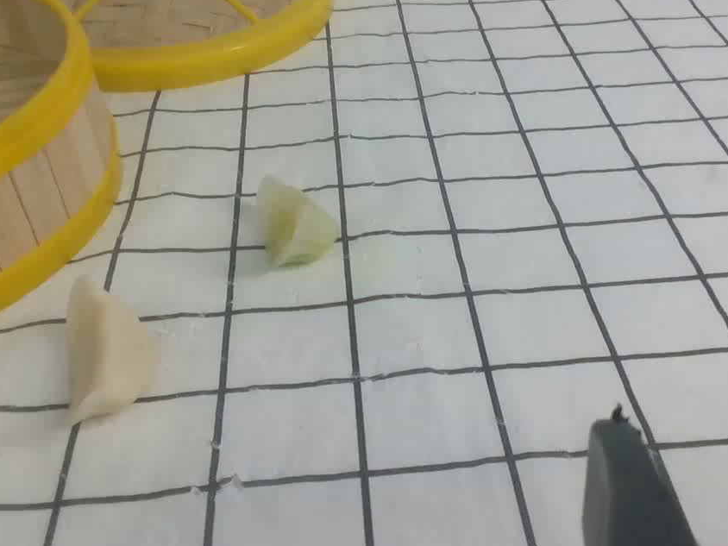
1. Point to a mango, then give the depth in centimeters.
I can't see the mango here.
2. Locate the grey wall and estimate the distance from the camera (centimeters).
I'd need a view that shows the grey wall, and this one doesn't.
3. At which pixel can you see a cream dumpling, and how far away, in centimeters?
column 104, row 353, 26.4 centimetres
